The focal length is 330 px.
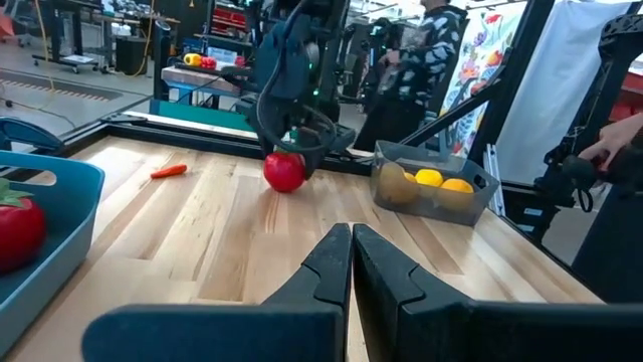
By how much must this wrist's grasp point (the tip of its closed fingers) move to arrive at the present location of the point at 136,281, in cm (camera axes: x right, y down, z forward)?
(-17.4, 6.6, 17.3)

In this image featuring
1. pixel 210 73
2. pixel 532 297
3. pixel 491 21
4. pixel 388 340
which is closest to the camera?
pixel 388 340

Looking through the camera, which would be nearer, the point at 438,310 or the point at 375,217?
the point at 438,310

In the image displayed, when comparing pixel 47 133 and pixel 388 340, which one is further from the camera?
pixel 47 133

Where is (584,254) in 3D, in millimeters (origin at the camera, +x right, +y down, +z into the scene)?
(1662, 454, 2052)

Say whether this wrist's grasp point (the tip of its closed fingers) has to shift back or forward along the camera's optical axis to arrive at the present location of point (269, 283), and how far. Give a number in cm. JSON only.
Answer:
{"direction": "forward", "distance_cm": 20.7}

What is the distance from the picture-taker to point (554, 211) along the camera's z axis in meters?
0.763

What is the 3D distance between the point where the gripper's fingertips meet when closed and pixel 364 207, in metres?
0.422

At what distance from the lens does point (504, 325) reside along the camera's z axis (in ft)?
0.115

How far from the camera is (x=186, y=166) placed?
0.507m

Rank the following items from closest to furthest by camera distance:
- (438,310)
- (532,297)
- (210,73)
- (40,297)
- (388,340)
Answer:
(438,310)
(388,340)
(40,297)
(532,297)
(210,73)

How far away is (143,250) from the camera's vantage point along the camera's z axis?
1.055 ft

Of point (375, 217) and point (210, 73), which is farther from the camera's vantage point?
point (210, 73)

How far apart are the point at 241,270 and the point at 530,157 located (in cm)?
293.0

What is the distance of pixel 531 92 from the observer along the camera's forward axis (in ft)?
8.447

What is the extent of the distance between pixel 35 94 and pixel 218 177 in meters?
4.495

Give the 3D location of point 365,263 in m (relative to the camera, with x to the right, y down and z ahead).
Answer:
(0.010, 0.020, 0.081)

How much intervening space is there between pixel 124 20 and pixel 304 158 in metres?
5.754

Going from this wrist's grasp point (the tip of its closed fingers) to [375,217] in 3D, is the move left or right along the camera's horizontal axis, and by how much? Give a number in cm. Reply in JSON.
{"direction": "right", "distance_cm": 6.9}

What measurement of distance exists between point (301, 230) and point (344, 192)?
0.168 meters

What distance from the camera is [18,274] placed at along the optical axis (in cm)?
25.3

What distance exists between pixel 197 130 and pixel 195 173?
0.594ft

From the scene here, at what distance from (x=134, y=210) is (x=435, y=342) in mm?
412

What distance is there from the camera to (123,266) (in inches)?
11.63

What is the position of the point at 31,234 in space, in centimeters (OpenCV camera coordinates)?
(-23.1, 4.0, 25.4)

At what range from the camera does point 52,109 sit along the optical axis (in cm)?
329.3

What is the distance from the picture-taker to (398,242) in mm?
444
